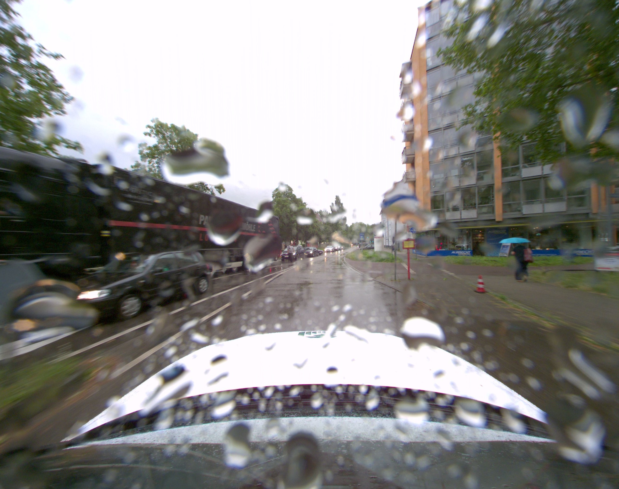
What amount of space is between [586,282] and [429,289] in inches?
192

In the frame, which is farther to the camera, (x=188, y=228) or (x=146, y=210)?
(x=188, y=228)

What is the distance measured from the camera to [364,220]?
391 inches

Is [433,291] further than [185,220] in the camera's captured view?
No

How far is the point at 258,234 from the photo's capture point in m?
16.3

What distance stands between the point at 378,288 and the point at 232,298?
5.93 meters

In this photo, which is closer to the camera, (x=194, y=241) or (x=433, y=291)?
(x=433, y=291)

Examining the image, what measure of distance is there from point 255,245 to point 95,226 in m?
9.37

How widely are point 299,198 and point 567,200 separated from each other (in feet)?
171

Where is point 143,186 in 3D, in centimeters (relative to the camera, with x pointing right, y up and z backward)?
(-592, 194, -803)

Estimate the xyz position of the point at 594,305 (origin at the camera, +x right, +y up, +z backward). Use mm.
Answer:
(6372, -1405, -5248)

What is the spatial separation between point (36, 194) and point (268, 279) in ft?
24.4

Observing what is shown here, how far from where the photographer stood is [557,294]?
6468 mm

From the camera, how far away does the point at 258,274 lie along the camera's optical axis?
1119cm

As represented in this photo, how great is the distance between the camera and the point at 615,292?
6382 millimetres

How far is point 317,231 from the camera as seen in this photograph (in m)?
63.0

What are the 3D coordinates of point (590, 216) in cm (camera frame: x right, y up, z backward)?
(1856, 174, -1553)

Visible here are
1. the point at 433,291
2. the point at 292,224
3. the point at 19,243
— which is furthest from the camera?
the point at 292,224

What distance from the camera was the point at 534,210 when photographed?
17.1 meters

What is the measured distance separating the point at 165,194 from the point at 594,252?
1649 cm

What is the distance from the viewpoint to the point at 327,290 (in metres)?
7.58

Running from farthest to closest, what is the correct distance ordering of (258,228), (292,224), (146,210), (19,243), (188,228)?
(292,224) → (258,228) → (188,228) → (146,210) → (19,243)

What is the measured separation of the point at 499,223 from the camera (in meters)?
18.1
